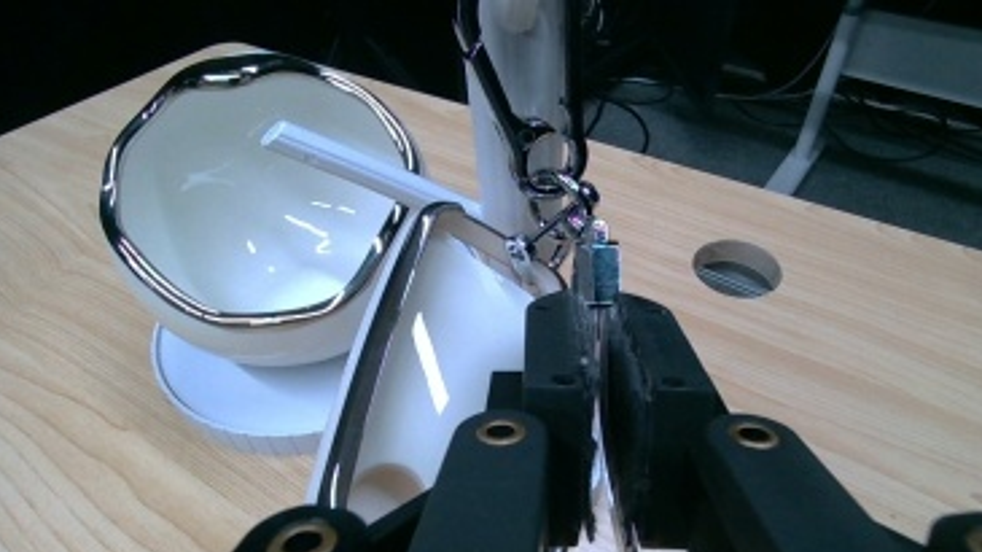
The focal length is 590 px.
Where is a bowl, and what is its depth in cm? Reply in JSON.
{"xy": [251, 238], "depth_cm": 28.7}
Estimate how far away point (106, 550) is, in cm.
22.9
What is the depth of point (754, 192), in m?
0.385
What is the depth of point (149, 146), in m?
0.242
